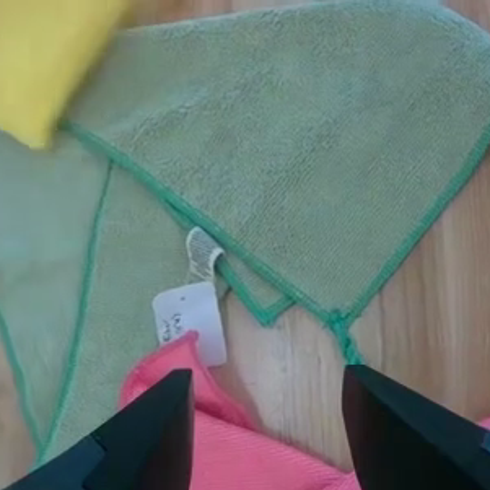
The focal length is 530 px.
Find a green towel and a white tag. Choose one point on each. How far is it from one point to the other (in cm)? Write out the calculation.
Green towel: at (288, 127), depth ≈ 29.3 cm
White tag: at (184, 303), depth ≈ 29.2 cm
Offset in the image plane ≈ 11.4 cm
Depth offset = 29.3 − 29.2 = 0.1 cm
Total distance = √(offset in the image plane² + depth offset²) = √(11.4² + 0.1²) = 11.4 cm
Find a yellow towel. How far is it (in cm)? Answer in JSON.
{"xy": [7, 51], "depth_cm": 28.0}
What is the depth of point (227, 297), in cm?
30.1
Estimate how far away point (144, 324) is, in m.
0.313
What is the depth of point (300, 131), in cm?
29.1
